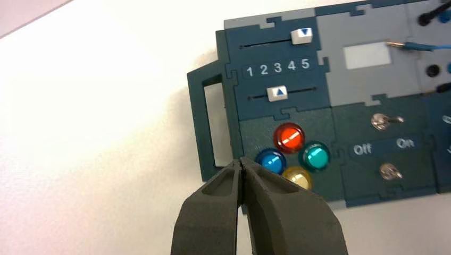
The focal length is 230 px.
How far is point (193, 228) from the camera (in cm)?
7.0
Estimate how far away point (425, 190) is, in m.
0.24
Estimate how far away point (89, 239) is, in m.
0.32
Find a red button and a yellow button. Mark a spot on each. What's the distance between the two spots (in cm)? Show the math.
Red button: pixel (289, 133), depth ~ 23.5 cm
Yellow button: pixel (295, 173), depth ~ 23.5 cm
Gap in the image plane ~ 4.2 cm
Depth gap = 23.5 - 23.5 = 0.0 cm
Total distance = sqrt(gap in the image plane**2 + depth gap**2) = sqrt(4.2**2 + 0.0**2) = 4.2 cm
